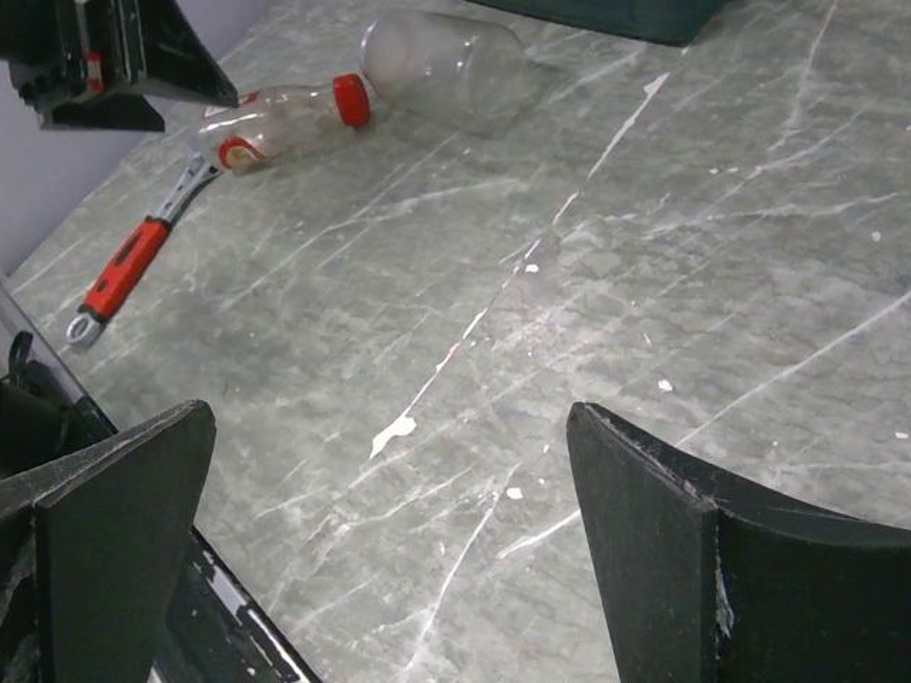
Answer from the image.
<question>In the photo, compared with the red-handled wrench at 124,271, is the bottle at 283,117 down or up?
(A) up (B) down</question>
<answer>A</answer>
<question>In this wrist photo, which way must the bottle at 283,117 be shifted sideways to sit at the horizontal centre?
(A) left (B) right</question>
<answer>B</answer>
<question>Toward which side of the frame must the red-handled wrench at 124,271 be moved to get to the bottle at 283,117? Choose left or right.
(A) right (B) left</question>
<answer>A</answer>
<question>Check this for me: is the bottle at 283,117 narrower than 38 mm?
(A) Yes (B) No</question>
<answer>B</answer>
